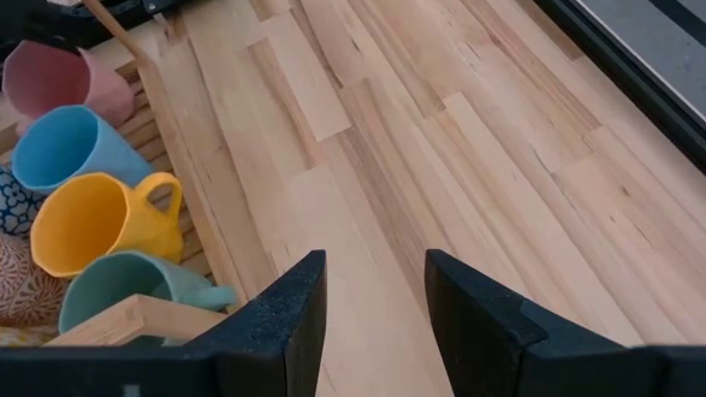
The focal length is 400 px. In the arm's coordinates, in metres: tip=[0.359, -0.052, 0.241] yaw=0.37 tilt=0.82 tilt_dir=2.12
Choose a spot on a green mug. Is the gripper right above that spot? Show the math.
Green mug: at (125, 273)
Going straight down, the gripper lands at: (413, 343)
Error right in the picture ≈ -0.221 m
Error up in the picture ≈ 0.048 m
Picture right, in the arm's axes = (cos(yaw), sin(yaw)) = (cos(0.37), sin(0.37)) = (0.932, 0.362)
Picture up, in the arm's axes = (-sin(yaw), cos(yaw)) = (-0.362, 0.932)
Move = error right * picture right + error up * picture up = -0.221 * (0.932, 0.362) + 0.048 * (-0.362, 0.932) = (-0.223, -0.035) m
Goal = tip + move = (0.359, -0.052) + (-0.223, -0.035) = (0.136, -0.087) m
Distance to move = sqrt((-0.223)^2 + (-0.035)^2) = 0.226 m
Lined up (within 0.02 m)? 0.226 >= 0.02, so no
